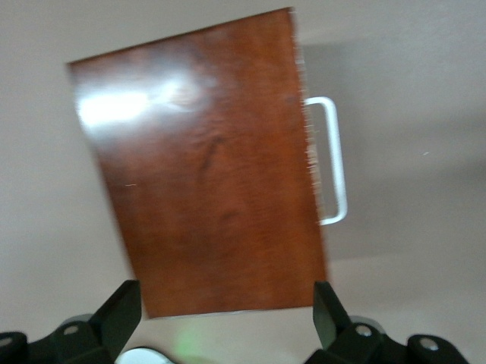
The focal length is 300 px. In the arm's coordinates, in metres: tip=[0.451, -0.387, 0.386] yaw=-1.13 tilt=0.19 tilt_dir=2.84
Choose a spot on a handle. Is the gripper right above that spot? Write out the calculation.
Handle: pixel (326, 102)
Where the gripper would land: (256, 202)
Gap right in the image ≈ 0.105 m
Gap up in the image ≈ 0.119 m
Image right, in the arm's axes = (cos(yaw), sin(yaw)) = (cos(-1.13), sin(-1.13)) = (0.427, -0.904)
Image up, in the arm's axes = (-sin(yaw), cos(yaw)) = (0.904, 0.427)
Move = gap right · image right + gap up · image up = 0.105 · (0.427, -0.904) + 0.119 · (0.904, 0.427) = (0.152, -0.044) m
Target = tip + move = (0.451, -0.387) + (0.152, -0.044) = (0.603, -0.431) m
Length of the move = √(0.152² + (-0.044)²) = 0.158 m
Lined up (within 0.02 m)? 0.158 ≥ 0.02, so no
